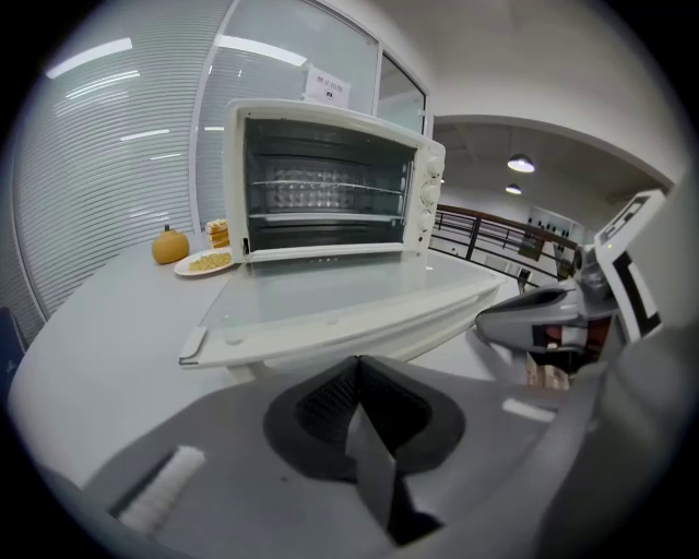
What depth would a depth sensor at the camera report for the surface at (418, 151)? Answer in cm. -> 26.8 cm
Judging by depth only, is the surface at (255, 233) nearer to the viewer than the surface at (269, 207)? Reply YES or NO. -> YES
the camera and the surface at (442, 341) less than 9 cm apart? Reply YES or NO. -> NO
